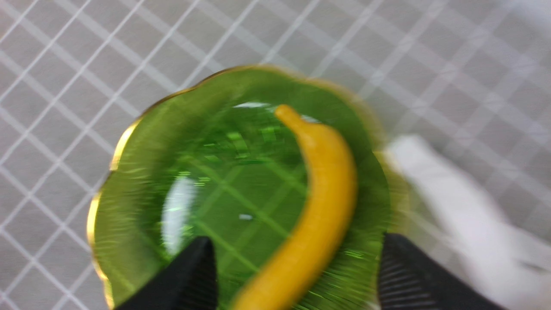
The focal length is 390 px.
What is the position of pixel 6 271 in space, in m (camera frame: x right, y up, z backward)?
(-0.224, -0.093, -0.324)

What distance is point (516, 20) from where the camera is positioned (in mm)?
339

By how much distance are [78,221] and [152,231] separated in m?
0.073

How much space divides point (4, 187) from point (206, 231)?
18.6cm

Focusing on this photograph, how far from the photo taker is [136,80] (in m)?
0.361

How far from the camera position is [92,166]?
1.128 feet

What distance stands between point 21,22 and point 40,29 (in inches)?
0.84

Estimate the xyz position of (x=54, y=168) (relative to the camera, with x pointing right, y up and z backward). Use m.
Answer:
(-0.193, -0.009, -0.343)

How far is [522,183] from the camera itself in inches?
12.57

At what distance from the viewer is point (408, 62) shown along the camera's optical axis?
0.342 metres

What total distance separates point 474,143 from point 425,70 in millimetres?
74

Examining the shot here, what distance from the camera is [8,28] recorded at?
37.9 cm

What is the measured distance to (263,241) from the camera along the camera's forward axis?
1.023 ft

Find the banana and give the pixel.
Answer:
(320,203)

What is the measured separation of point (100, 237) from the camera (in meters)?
0.299
